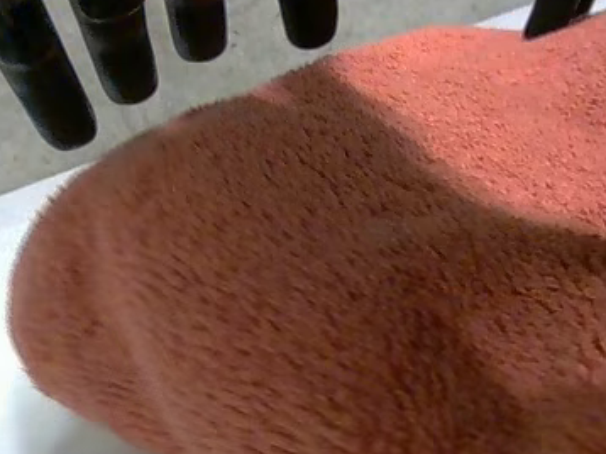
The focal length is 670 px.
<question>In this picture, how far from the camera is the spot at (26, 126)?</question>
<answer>Approx. 57.6 centimeters.</answer>
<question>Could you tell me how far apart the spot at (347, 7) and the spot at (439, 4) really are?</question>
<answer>Approx. 11.5 centimeters.</answer>
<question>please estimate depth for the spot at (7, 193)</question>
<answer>Approx. 57.2 centimeters.</answer>
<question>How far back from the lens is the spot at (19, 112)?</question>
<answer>Approx. 57.3 centimeters.</answer>
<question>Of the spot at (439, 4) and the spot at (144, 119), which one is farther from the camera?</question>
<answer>The spot at (439, 4).</answer>
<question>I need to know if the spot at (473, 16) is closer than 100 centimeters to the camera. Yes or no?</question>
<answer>Yes.</answer>
